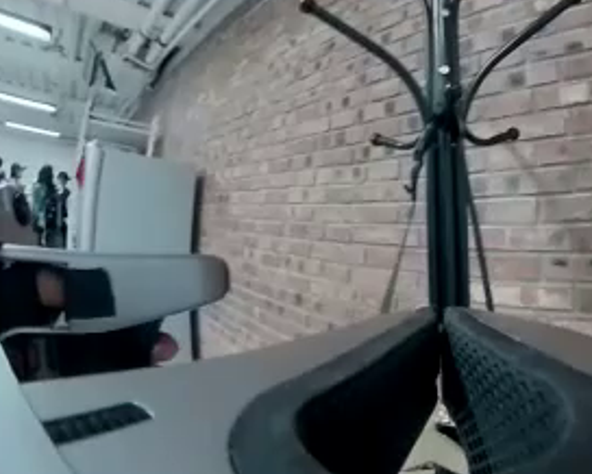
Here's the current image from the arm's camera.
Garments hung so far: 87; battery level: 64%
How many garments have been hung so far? 87 garments
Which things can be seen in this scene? The scene shows a black stand with curved hooks, a brick wall, ceiling lights, a pale upright panel, several people in the background and parts of a grey and black gripper.
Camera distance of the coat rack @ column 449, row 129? 32.0 cm or so.
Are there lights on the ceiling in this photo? Yes, there are several long lights on the ceiling.
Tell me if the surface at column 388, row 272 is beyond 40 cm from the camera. yes
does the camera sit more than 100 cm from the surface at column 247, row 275 yes
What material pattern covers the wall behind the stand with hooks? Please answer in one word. Brick
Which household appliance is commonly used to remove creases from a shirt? An iron
